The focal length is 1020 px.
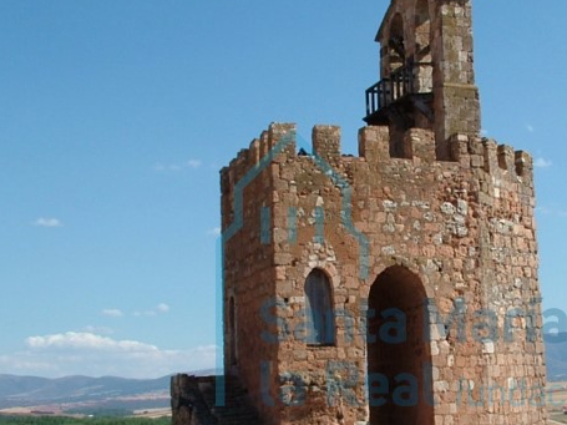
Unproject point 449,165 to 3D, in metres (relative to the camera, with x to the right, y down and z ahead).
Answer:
(2.46, -0.71, 15.02)

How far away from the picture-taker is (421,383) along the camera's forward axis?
48.0 ft

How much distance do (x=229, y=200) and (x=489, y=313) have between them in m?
4.74

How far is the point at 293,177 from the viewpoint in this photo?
1427cm

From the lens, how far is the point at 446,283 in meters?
14.6

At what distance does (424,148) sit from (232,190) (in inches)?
134

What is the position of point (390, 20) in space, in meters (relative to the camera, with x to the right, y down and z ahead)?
(1.96, -3.49, 18.60)

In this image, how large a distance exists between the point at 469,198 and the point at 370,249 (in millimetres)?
1828

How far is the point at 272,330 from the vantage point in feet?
46.6

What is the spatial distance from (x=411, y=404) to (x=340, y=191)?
3.41 meters

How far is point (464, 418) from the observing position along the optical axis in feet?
47.4

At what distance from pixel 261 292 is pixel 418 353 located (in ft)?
8.11

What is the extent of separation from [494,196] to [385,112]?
328 cm

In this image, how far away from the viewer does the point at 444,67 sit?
16.0 m

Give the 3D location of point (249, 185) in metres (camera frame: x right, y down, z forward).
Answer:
(-0.49, -0.41, 15.47)

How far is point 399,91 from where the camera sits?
692 inches

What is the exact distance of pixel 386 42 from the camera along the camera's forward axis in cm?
1865

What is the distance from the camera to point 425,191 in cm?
1478
